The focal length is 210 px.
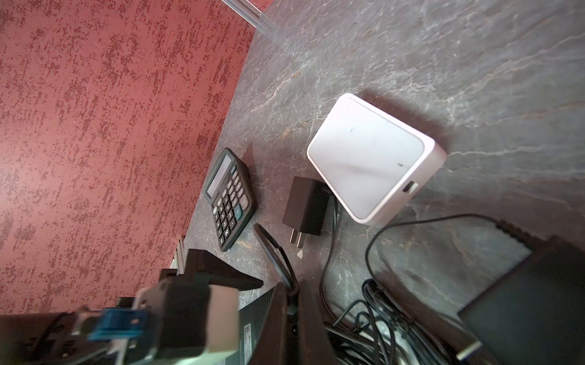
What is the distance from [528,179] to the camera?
103mm

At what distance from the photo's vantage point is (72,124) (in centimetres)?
51.3

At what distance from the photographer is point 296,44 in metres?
0.36

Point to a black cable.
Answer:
(272, 249)

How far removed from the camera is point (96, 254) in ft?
1.92

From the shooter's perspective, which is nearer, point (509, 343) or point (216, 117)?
point (509, 343)

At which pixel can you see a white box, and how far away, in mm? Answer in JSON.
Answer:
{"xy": [370, 161], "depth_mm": 153}

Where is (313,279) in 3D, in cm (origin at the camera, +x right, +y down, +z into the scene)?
(2.4, 9.1, 19.4)

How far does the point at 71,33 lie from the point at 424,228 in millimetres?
779

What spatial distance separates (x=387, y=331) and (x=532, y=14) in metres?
0.20

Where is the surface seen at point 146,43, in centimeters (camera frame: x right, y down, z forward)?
(-38.7, -34.1, 55.7)

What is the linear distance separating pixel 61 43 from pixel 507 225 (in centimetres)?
80.8

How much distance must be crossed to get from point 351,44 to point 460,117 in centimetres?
15.9

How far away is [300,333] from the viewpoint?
67mm

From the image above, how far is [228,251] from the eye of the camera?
363 mm

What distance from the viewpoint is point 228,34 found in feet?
2.15

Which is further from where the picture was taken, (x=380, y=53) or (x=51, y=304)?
(x=51, y=304)

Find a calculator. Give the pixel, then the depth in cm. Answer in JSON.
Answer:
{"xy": [229, 202], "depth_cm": 36.2}

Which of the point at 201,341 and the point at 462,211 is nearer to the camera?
the point at 201,341

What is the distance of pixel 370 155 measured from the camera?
154mm

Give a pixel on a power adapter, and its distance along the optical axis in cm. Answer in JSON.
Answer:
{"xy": [305, 208], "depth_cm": 19.2}
